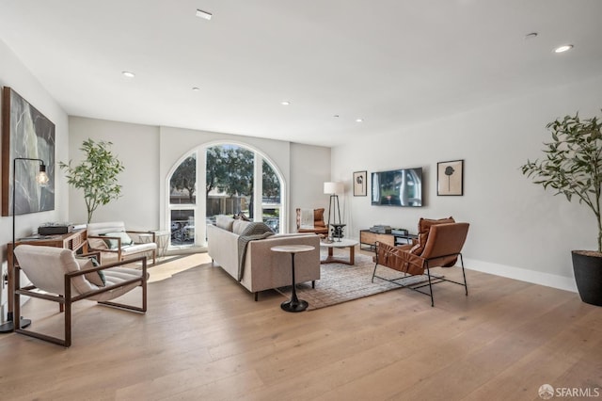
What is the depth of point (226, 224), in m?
4.414
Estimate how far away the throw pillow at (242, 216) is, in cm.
486.7
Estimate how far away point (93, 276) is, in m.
2.561
